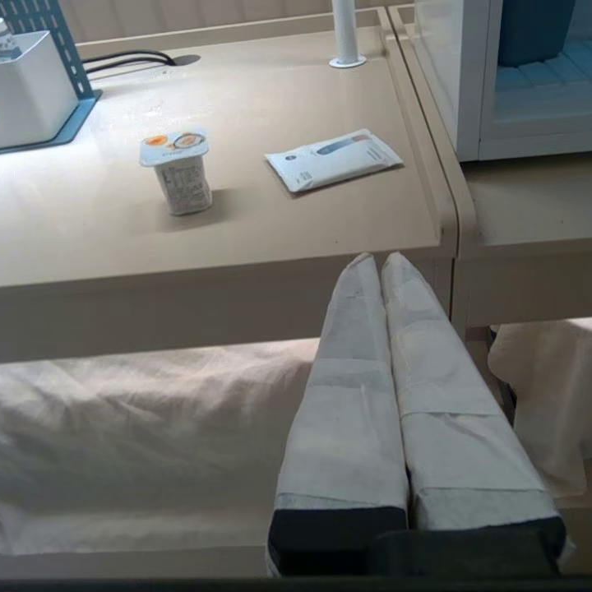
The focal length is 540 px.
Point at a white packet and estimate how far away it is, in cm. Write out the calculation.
Pixel: (330, 161)
Endpoints: (278, 174), (387, 145)
Apparent span = √((387 − 278)² + (174 − 145)²) = 113 px
Real span ≈ 12.3 cm
Depth = focal length × real span ÷ apparent span = 540 × 12.3 ÷ 113 = 58.8 cm
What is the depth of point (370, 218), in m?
0.49
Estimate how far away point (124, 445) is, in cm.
79.8
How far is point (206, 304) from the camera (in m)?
0.48
